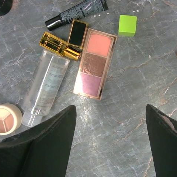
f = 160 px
Operator: how far between the spot at pixel (78, 83) and the spot at pixel (151, 67)
In inches, please.
Robot: Roughly 4.7 in in a straight line.
Operator: distance from camera to the round compact seen at (4, 118) in inches?
Robot: It's 10.9 in away.
Operator: At what distance from the camera does the pink palette seen at (96, 64) appear in inches?
Robot: The camera is 9.9 in from the pink palette seen at (96, 64).
Operator: How far are the round compact seen at (4, 118) and the gold lipstick seen at (59, 45) from each other in inches?
Robot: 5.8 in
